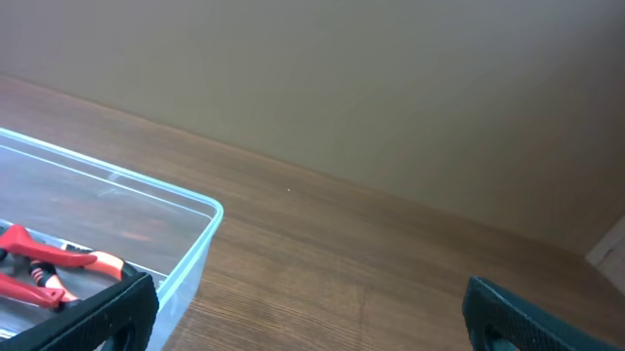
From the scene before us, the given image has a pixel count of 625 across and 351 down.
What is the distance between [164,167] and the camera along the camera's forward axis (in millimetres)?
497

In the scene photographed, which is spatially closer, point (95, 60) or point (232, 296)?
point (232, 296)

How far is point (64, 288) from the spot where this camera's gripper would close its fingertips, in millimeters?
260

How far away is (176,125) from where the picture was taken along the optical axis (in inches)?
25.48

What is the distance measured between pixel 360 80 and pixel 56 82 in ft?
2.017

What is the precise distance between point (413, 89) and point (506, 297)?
21.09 inches

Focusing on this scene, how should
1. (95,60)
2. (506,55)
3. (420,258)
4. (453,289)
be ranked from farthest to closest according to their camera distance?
1. (95,60)
2. (506,55)
3. (420,258)
4. (453,289)

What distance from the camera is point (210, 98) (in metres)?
0.616

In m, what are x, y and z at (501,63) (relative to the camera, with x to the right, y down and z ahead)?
(0.322, -0.186, 0.527)

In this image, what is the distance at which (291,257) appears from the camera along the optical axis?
394mm

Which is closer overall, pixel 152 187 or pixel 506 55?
pixel 152 187

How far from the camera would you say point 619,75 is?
51.3 centimetres

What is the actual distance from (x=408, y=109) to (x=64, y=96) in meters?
0.675

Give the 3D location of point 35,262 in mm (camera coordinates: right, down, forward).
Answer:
(-232, 75, 266)

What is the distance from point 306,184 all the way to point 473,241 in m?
0.320

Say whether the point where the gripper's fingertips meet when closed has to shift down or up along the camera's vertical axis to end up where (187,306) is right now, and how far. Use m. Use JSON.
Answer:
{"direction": "down", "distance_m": 0.088}

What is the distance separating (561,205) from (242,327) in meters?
0.646

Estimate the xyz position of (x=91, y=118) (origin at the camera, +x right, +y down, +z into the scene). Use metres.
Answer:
(-0.401, -0.103, 0.576)

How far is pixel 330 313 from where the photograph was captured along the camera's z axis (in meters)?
0.333

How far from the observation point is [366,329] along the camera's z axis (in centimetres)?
32.8

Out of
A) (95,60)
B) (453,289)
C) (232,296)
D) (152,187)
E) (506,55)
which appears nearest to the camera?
(152,187)

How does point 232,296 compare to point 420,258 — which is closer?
point 232,296

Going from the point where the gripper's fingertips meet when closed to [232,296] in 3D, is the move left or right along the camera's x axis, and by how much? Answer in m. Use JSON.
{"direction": "left", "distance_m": 0.077}

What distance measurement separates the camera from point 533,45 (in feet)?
1.674

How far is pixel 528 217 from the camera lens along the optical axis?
63.3cm

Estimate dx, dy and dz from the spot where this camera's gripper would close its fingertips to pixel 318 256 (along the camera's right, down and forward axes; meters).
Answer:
(0.012, 0.072, 0.316)

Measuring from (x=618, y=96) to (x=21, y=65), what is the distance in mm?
1107
